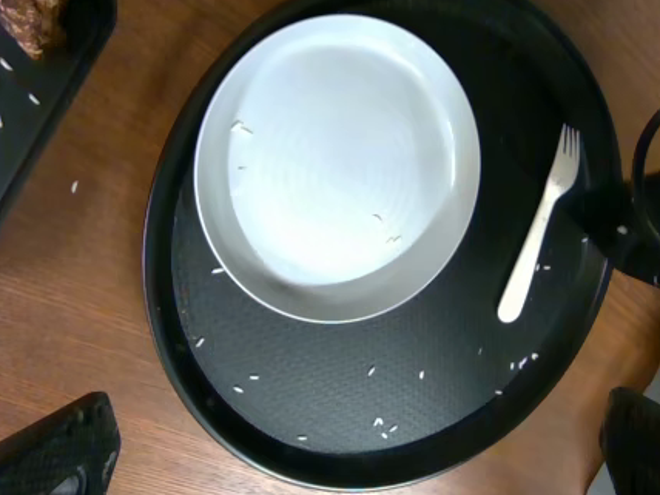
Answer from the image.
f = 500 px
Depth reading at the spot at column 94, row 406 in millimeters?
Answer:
Approximately 92 millimeters
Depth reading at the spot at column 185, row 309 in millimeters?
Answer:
Approximately 310 millimeters
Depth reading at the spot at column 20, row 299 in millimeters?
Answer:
Approximately 282 millimeters
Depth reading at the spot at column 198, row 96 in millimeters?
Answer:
Approximately 272 millimeters
